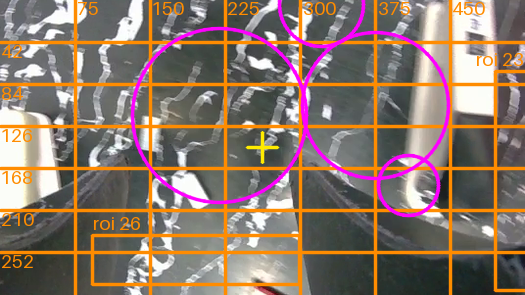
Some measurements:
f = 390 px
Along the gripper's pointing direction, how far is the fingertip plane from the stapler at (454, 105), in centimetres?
around 7.4 centimetres
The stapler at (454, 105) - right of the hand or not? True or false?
true
